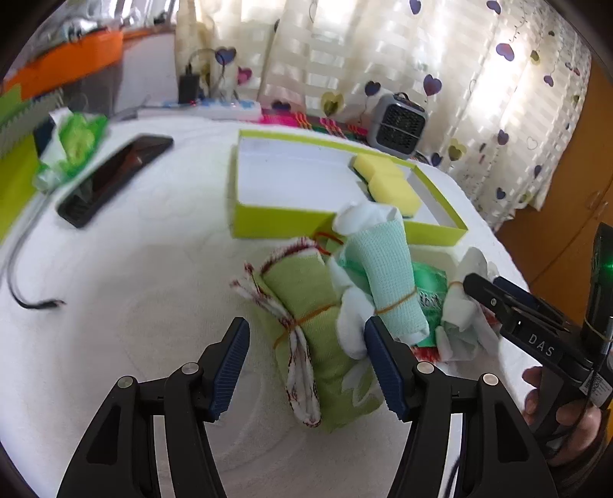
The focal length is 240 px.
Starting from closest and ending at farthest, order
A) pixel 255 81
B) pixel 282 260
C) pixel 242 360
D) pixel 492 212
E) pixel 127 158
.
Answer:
pixel 242 360 < pixel 282 260 < pixel 127 158 < pixel 255 81 < pixel 492 212

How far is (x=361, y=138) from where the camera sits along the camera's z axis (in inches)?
19.10

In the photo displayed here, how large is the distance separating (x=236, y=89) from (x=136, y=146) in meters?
0.315

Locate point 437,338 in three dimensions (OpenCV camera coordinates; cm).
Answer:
(10.3, 6.2, 15.7)

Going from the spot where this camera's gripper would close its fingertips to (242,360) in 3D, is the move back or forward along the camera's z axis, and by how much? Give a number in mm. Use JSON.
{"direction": "back", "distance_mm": 31}

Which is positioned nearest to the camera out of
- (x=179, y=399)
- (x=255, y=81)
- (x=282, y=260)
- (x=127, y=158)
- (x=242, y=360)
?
(x=179, y=399)

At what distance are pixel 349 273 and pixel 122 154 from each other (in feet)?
0.948

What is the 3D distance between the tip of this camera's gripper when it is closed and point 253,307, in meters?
0.042

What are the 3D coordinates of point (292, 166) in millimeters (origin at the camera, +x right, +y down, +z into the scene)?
(-17, -115, 272)

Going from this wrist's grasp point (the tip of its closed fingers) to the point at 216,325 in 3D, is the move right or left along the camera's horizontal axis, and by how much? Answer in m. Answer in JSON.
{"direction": "left", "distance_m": 0.057}

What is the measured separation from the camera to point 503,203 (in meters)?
0.671

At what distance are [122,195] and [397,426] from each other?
12.26 inches

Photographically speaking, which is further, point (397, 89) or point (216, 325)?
point (397, 89)

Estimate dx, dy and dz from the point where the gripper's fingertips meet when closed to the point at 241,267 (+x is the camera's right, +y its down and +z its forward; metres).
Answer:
(-0.048, -0.029, 0.041)

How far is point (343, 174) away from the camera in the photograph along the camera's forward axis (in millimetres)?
295

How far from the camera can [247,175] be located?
239 mm

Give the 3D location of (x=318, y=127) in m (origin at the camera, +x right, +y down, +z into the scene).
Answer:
(0.028, -0.286, 0.453)

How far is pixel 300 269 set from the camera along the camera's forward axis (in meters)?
0.128

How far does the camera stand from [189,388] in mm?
63

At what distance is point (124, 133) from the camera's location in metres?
0.244

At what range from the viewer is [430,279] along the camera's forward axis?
0.188 meters

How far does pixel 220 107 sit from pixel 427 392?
1.596 feet

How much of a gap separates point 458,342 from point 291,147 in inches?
11.10

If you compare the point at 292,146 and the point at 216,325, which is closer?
the point at 216,325

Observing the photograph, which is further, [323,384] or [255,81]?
[255,81]

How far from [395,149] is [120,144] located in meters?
0.508

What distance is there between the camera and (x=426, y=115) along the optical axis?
1.254 feet
